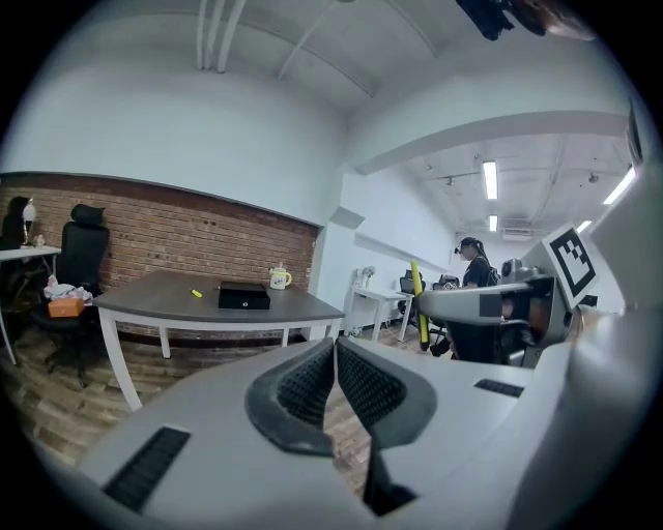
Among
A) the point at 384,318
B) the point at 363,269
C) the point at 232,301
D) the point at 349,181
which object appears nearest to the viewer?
the point at 232,301

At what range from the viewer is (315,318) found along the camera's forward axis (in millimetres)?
751

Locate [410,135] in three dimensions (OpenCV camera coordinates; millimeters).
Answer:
(698, -1145, 1068)

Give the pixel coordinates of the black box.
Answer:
(243, 296)

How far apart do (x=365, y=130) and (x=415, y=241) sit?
2257 mm

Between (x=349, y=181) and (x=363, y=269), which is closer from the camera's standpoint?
(x=349, y=181)

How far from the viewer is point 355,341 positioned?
0.334 ft

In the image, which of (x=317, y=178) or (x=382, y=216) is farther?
(x=382, y=216)

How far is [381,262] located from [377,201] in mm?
969

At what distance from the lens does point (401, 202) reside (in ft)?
8.359

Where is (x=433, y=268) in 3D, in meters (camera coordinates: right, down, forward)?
(2.841, 0.136, 3.939)

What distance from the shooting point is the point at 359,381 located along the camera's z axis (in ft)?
0.262

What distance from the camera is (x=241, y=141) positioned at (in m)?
1.054

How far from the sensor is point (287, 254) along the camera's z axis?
157.7cm

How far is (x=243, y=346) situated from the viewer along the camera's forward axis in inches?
53.54

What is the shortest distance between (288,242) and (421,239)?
2.825 meters

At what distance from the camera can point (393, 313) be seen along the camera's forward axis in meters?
2.842

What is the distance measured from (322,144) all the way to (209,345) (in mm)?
2403
